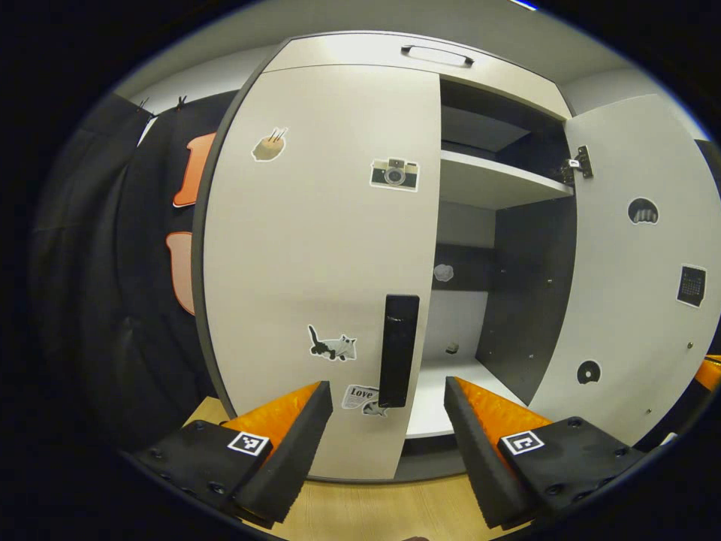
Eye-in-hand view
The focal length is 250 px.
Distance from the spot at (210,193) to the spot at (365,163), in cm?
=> 17.9 centimeters
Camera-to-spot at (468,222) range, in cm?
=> 55.5 centimeters
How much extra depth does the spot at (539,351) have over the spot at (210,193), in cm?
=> 9.6 centimeters
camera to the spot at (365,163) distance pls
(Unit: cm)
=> 21.9 centimeters
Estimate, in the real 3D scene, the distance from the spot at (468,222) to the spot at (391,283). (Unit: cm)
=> 43.0 centimeters
